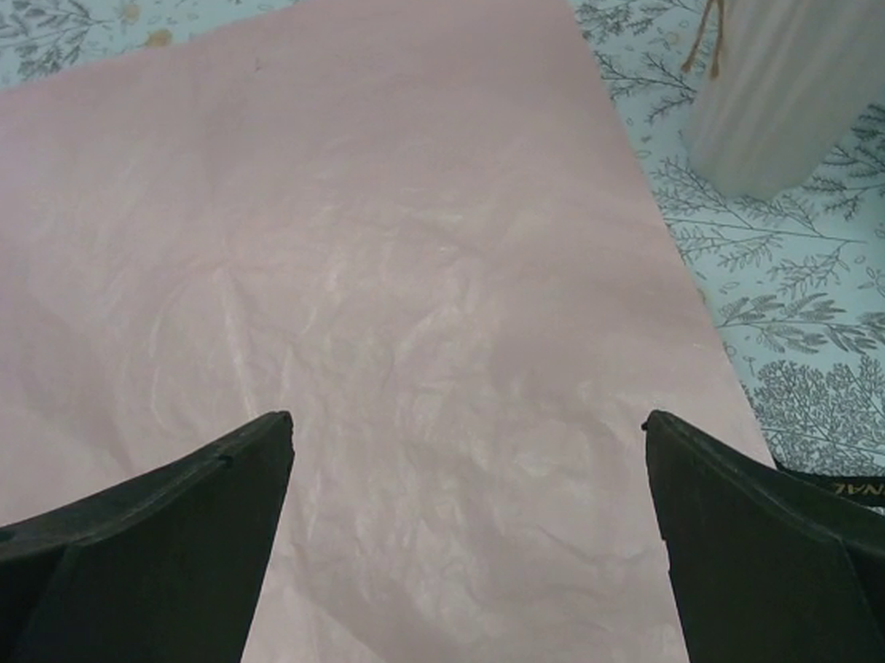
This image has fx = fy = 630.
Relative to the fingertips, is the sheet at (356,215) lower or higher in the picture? higher
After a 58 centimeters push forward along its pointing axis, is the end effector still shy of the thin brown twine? no
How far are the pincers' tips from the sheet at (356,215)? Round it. 28 centimeters
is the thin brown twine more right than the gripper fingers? yes
